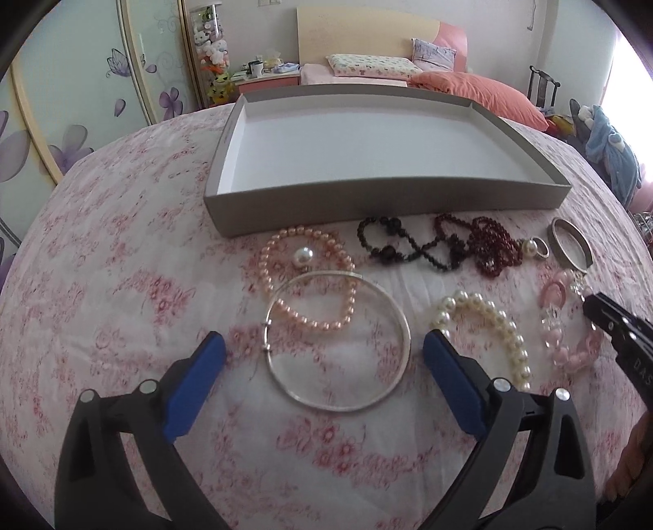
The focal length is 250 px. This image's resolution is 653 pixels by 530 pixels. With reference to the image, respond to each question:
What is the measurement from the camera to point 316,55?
4.673ft

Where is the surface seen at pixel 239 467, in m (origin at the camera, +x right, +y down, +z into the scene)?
(-0.038, 0.089, 0.079)

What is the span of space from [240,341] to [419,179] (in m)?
0.129

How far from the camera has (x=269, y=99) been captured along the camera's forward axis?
0.801 feet

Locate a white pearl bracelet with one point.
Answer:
(508, 330)

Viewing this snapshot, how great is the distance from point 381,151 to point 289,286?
0.151 metres

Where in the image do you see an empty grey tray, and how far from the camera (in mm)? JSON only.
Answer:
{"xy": [229, 175], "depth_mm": 173}

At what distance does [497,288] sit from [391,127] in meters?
0.198

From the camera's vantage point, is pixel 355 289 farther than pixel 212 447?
Yes

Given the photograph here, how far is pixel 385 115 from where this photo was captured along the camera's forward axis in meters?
0.253

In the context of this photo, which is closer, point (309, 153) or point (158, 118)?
point (309, 153)

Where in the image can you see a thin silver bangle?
(402, 322)

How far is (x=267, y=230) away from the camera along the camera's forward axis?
0.490 feet

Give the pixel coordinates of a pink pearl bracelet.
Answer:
[302, 241]

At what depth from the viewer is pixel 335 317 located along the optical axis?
0.121m

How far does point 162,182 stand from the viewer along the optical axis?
7.54 inches

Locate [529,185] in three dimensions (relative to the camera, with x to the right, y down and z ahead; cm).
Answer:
(16.2, -6.4, 14.3)

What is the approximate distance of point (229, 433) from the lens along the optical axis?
3.46 inches

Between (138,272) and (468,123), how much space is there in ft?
1.343

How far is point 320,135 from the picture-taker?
220 mm

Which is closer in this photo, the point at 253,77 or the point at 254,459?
the point at 254,459
